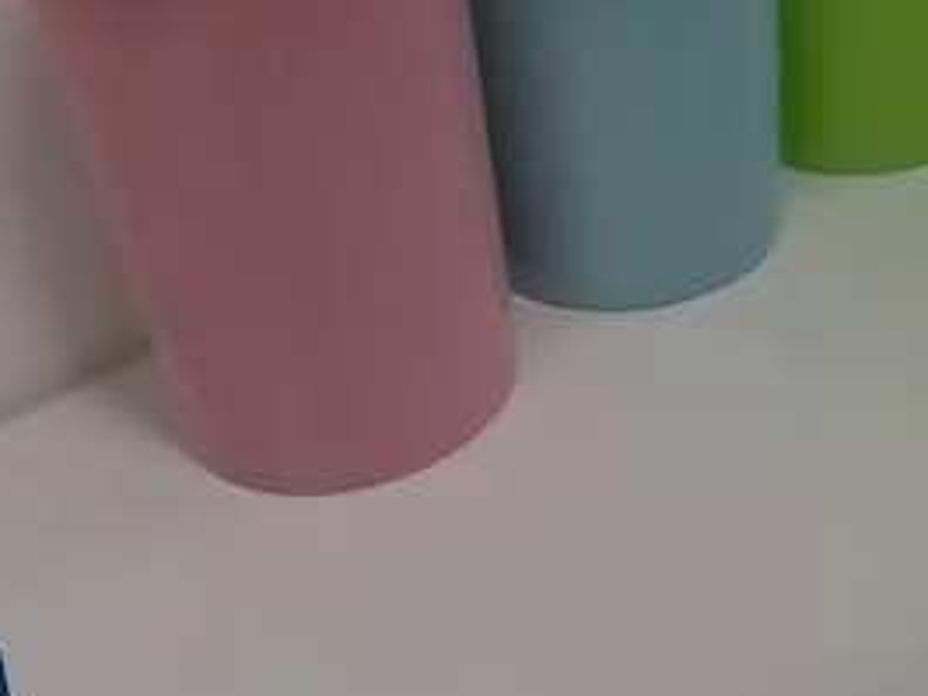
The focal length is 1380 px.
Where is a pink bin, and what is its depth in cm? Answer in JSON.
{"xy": [281, 113], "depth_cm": 46.1}
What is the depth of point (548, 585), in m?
0.497
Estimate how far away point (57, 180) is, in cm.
59.6
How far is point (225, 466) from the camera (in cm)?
56.3
